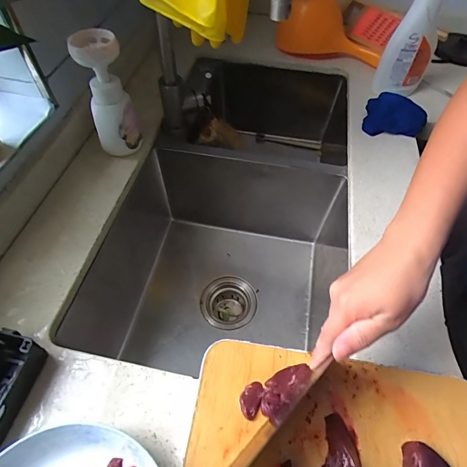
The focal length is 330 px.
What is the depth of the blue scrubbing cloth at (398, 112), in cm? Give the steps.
Edge pixels: (363, 119), (427, 119)
Real span ≈ 12.0 cm
Span in pixels = 427 - 363 = 64 px
Depth = focal length · real span / span in pixels = 330 · 12.0 / 64 = 61.9 cm
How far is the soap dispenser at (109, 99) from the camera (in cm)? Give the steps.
Edge pixels: (86, 28), (130, 154)
Real span ≈ 20.9 cm
Span in pixels = √((130 - 86)² + (154 - 28)²) = 133 px
Depth = focal length · real span / span in pixels = 330 · 20.9 / 133 = 51.9 cm
